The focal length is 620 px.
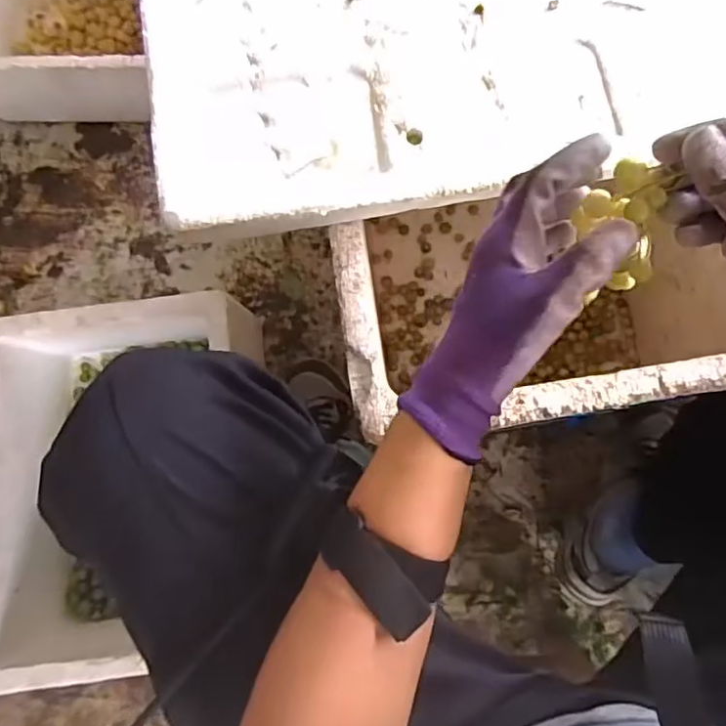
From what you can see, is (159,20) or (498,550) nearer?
(159,20)

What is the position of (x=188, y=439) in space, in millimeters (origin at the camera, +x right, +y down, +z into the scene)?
(-95, 40, 361)

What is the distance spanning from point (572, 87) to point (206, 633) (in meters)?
0.436

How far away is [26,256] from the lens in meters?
0.830

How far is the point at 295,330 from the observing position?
0.802 m

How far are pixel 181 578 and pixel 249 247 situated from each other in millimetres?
524

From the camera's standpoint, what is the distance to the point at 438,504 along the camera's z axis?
1.064 feet

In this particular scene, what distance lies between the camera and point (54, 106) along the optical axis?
2.491 ft

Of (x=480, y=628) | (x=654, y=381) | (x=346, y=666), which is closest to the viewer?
(x=346, y=666)

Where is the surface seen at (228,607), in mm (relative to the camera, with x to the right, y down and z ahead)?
(-72, 131, 367)

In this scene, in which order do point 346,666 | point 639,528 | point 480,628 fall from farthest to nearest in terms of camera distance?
point 480,628, point 639,528, point 346,666

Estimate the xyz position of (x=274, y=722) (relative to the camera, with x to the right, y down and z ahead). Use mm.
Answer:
(-38, 160, 309)

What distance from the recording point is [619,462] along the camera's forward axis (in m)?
0.738

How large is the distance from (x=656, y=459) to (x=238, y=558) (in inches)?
17.68

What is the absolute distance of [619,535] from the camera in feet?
2.082

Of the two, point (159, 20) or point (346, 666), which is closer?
point (346, 666)

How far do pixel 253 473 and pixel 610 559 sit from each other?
1.429 ft

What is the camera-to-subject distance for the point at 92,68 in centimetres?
71.6

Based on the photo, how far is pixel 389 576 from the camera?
0.315 meters

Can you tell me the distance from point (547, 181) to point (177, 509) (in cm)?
26.3

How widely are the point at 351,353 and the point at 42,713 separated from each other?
0.609m

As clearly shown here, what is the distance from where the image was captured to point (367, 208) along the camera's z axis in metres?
0.430

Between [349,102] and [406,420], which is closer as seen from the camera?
[406,420]
